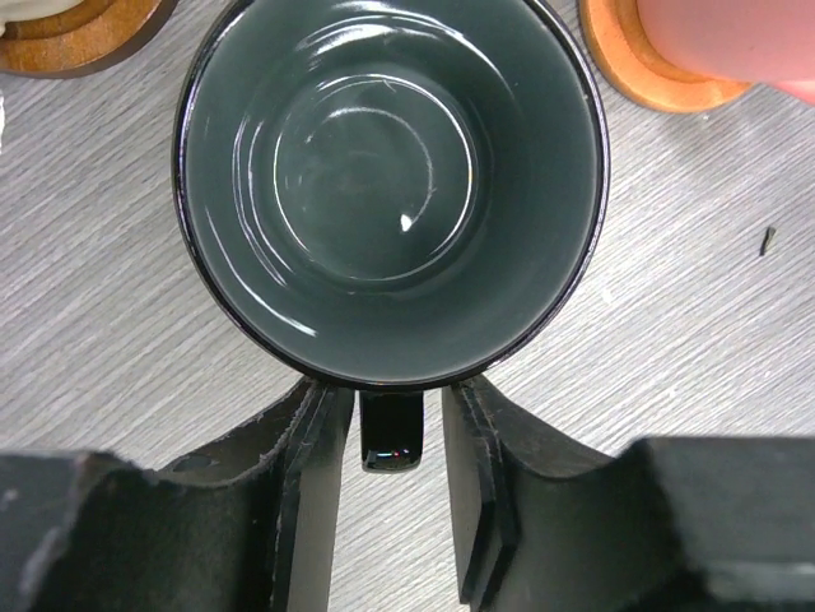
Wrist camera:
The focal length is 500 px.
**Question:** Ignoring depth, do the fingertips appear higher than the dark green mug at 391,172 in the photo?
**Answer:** No.

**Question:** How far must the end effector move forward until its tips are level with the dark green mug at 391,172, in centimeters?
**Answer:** Around 2.8 centimeters forward.

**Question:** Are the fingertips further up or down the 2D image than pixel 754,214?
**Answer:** The fingertips are further down in the 2D image.

